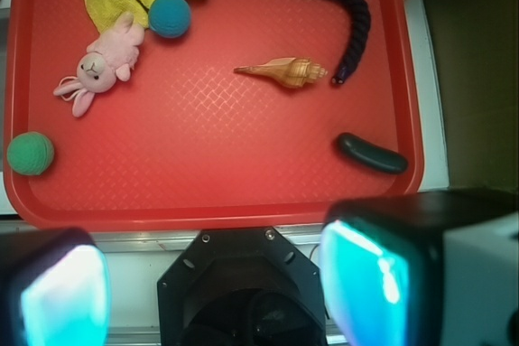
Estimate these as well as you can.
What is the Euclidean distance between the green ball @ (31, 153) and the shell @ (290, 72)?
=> about 24.4 cm
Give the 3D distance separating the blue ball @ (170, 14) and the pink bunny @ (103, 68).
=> about 7.7 cm
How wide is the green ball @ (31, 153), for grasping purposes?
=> about 4.0 cm
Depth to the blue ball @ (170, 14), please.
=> about 26.7 cm
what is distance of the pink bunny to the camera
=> about 26.7 cm
